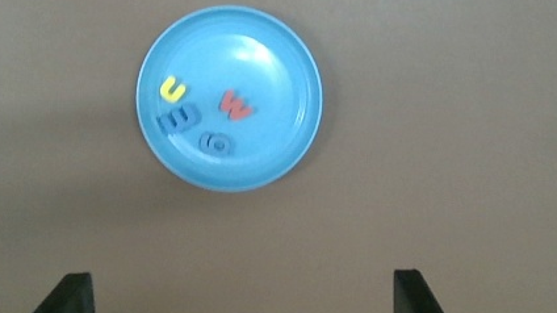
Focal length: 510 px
Measured from the fingertips, the blue round plate seen at x=276, y=58 is 40 centimeters away.
